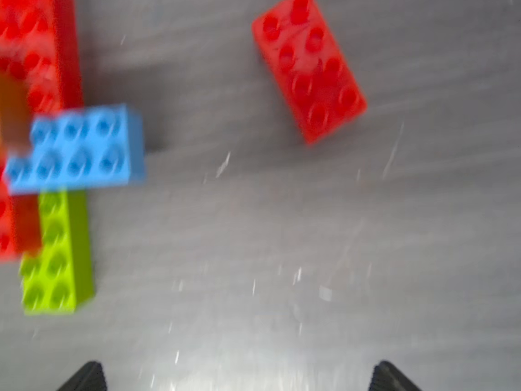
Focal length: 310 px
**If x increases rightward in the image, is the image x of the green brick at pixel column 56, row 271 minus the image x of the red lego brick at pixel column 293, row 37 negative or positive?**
Negative

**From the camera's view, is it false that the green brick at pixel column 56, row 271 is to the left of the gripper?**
No

